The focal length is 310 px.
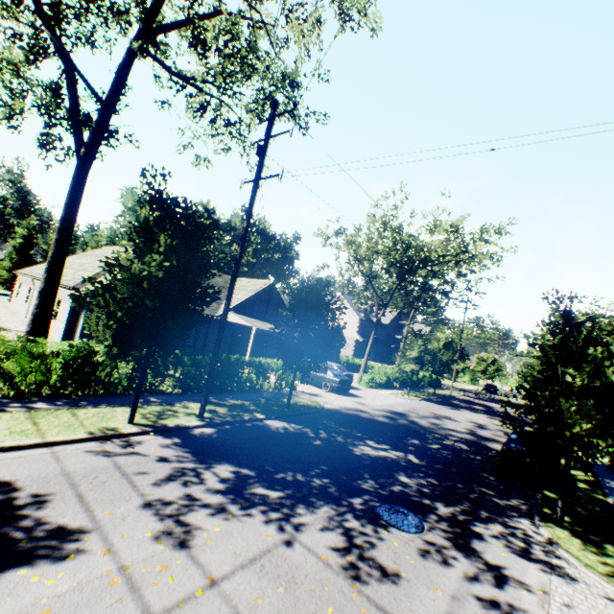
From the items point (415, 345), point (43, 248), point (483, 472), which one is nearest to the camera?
point (483, 472)

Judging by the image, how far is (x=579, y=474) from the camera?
561 inches

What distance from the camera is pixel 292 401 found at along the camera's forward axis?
635 inches

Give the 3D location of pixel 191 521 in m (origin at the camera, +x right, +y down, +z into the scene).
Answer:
(-2.14, 3.97, 5.68)

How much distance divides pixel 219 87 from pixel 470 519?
722 inches

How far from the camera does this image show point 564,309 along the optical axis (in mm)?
9273

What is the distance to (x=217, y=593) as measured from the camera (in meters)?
4.34

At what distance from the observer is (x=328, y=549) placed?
573 centimetres

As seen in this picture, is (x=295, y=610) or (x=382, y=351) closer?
(x=295, y=610)

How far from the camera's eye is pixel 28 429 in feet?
24.6

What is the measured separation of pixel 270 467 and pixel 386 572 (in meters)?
3.87

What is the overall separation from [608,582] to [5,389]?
54.1 ft

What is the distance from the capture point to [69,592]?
391cm

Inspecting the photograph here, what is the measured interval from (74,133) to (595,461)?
68.0ft

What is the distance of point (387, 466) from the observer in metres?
10.3

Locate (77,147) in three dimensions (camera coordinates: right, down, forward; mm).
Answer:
(-8970, -6236, 11984)

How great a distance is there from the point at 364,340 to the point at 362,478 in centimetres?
4551

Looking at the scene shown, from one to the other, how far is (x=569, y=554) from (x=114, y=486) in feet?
33.8

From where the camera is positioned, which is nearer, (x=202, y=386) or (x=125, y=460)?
(x=125, y=460)

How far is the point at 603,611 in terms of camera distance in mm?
5633

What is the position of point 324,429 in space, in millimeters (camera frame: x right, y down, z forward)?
(750, 5170, 12977)

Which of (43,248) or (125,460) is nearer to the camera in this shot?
(125,460)

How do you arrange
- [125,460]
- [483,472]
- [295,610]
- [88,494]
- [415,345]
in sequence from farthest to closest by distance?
[415,345] → [483,472] → [125,460] → [88,494] → [295,610]
